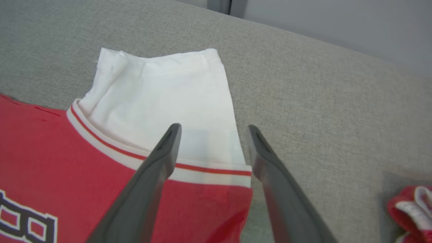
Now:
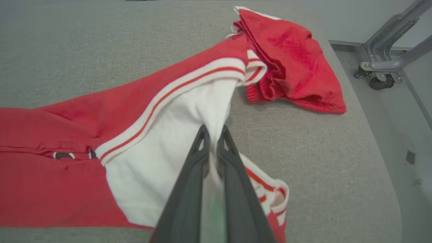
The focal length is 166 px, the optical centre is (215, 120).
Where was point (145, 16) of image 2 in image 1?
[246, 72]
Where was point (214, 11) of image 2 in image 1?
[364, 94]
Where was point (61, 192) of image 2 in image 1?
out of view
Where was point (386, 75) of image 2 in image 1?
out of view
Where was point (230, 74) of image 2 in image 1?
moved
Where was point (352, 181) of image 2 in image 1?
out of view
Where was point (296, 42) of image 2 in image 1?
out of view
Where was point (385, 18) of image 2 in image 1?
out of view
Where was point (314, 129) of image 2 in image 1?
out of view
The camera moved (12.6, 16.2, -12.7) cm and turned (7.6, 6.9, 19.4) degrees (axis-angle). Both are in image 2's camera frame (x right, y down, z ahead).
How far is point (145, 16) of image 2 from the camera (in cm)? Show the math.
Same point in image 1: (246, 72)
Lens distortion: small
Without the rotation = (246, 72) rotated by (-7.6, -6.9, -19.4) degrees = (212, 91)
Parallax in y = 91 - 16 = 75 px
Pixels from centre = 91 - 120 = -29 px
Depth = (focal length * move down - pixels from centre * move ahead) / parallax = (166 * 16.2 - (-29) * (-12.7)) / 75 = (2689.2 - 368.3) / 75 = 2320.9 / 75 = 30.9 cm
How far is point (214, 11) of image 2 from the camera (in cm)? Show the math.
Same point in image 1: (364, 94)
Lens distortion: too large to triangulate
Depth ~ 32.1 cm
